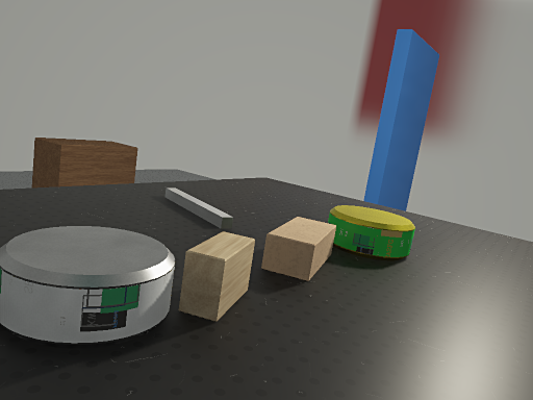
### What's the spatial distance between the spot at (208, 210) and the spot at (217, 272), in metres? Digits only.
0.224

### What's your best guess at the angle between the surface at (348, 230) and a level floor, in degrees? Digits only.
90

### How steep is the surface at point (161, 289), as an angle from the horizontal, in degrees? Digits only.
90

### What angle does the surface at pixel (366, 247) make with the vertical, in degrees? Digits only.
0

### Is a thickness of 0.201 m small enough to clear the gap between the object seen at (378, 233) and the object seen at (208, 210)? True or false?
False

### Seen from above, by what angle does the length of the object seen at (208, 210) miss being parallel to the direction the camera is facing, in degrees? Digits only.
38

